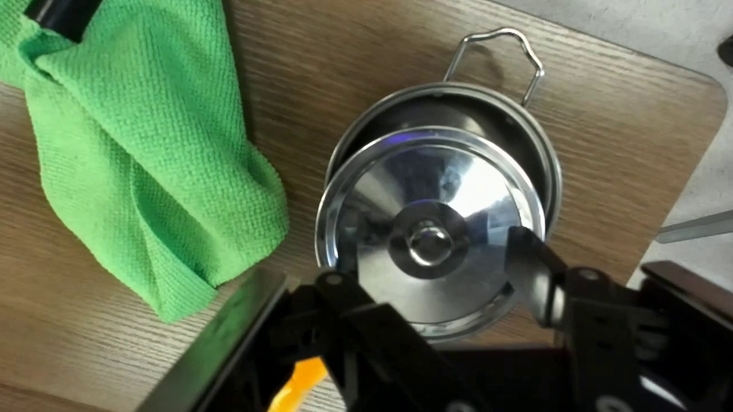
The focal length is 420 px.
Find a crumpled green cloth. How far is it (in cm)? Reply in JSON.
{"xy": [149, 154], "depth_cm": 16.4}
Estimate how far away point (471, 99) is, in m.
0.175
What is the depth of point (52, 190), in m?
0.200
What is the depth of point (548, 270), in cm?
13.1
